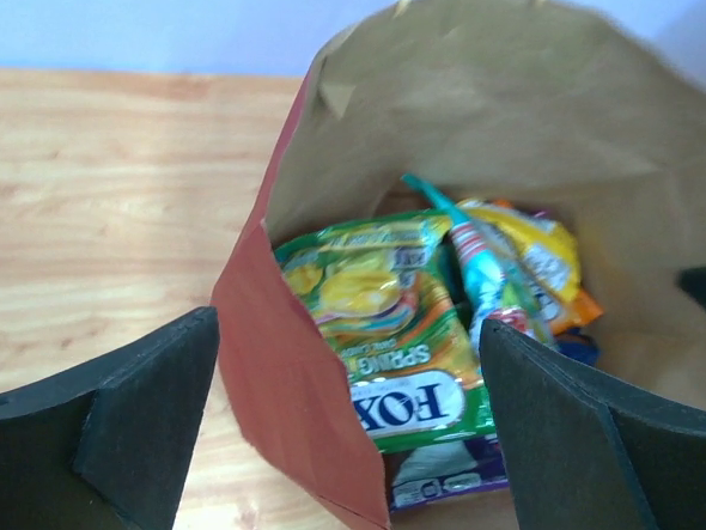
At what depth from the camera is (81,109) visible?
43.9cm

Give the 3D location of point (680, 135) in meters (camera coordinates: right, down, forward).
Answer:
(0.184, -0.072, 0.261)

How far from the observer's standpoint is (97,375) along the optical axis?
0.296 feet

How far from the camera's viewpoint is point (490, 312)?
0.262 metres

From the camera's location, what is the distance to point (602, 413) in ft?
0.252

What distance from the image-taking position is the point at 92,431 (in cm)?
7.7

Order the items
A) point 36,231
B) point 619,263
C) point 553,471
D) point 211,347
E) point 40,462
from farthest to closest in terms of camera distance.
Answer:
point 36,231 > point 619,263 > point 211,347 > point 553,471 > point 40,462

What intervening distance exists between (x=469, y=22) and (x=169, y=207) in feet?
1.014

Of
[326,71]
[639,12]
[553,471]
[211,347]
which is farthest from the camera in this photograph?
[639,12]

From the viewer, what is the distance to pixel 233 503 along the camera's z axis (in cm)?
36.9

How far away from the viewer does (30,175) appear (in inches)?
16.27

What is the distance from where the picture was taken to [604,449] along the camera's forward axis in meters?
0.075

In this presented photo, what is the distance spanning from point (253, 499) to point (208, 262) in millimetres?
203

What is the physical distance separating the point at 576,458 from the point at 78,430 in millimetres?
86

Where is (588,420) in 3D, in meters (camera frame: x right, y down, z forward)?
(0.041, 0.027, 0.081)

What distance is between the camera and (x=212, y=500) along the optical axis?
367mm

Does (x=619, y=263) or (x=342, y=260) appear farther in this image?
(x=619, y=263)

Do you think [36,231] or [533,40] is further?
[36,231]

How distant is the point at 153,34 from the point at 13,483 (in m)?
0.452

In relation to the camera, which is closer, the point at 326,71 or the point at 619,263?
the point at 326,71

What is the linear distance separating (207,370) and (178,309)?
0.937ft

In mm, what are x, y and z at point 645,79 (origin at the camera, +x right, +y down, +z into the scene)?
(151, -96, 240)

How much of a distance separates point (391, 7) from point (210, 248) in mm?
280
